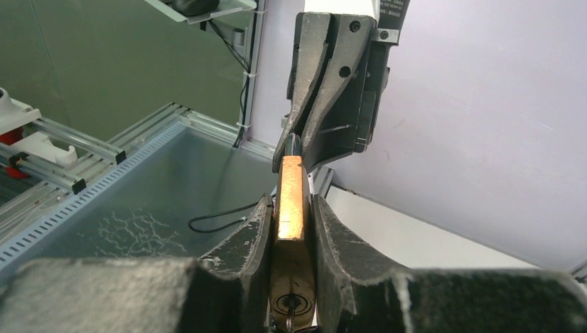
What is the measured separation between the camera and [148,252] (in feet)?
1.973

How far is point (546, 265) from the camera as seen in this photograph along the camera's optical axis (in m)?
0.847

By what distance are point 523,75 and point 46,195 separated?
1035 millimetres

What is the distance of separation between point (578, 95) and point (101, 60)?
5.147 feet

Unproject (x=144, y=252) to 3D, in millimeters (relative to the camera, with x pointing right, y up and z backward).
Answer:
(-291, -168, -600)

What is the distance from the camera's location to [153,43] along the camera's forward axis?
45.40 inches

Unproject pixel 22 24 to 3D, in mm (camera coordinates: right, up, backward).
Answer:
(-1144, 598, -1304)

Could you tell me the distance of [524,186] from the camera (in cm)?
74.7

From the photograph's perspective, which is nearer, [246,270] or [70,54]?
[246,270]

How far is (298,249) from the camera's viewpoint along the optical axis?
108 mm

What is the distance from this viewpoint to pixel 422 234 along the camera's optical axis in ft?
2.605

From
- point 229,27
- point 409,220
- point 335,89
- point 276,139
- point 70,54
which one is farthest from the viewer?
point 70,54

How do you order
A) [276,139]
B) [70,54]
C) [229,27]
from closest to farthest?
1. [229,27]
2. [276,139]
3. [70,54]

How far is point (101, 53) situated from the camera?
4.160 feet

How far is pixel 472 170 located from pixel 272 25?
2.025 ft

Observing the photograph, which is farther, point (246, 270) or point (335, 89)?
point (335, 89)

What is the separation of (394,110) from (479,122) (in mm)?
195

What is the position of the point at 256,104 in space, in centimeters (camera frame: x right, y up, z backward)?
(-10.3, 17.4, -87.3)

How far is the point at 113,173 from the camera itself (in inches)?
29.10

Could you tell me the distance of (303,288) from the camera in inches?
4.59

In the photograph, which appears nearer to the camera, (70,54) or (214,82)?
(214,82)

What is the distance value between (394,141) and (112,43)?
3.786 feet

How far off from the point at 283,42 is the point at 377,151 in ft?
1.235
